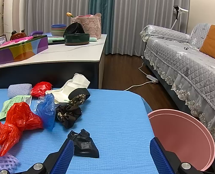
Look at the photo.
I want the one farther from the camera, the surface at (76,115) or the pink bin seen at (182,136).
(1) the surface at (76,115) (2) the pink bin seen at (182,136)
(2) the pink bin seen at (182,136)

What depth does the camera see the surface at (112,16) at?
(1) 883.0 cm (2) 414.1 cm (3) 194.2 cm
(3) 194.2 cm

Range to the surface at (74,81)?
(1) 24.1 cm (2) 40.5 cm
(2) 40.5 cm

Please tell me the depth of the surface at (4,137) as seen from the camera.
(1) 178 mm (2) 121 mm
(1) 178 mm

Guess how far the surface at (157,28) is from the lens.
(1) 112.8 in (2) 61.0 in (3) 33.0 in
(2) 61.0 in

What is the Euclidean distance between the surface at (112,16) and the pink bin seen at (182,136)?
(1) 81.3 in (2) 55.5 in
(1) 81.3 in

